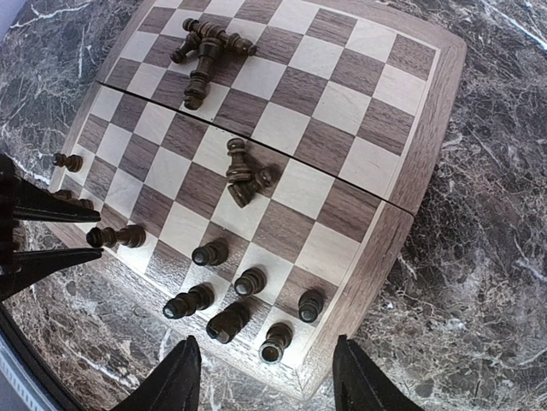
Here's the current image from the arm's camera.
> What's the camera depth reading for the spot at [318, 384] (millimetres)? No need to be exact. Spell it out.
One hundred sixty-six millimetres
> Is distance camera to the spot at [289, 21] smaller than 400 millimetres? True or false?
True
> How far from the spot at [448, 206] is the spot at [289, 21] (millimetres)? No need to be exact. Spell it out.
One hundred seventy-eight millimetres
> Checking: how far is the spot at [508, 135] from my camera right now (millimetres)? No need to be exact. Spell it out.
One hundred seventy-one millimetres
